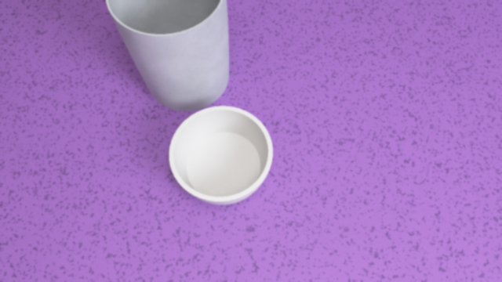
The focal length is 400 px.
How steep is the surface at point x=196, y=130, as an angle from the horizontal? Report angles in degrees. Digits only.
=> 78
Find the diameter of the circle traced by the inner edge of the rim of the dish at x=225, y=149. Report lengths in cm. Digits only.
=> 7
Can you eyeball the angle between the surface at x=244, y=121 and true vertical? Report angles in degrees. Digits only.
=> 9
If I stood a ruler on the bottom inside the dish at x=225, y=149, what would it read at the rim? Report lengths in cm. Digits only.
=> 3
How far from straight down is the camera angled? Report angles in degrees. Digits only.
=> 25
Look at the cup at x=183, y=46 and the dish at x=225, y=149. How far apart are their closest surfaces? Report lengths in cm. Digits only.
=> 2
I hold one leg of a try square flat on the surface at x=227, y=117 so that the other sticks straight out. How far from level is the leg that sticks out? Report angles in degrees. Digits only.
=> 10
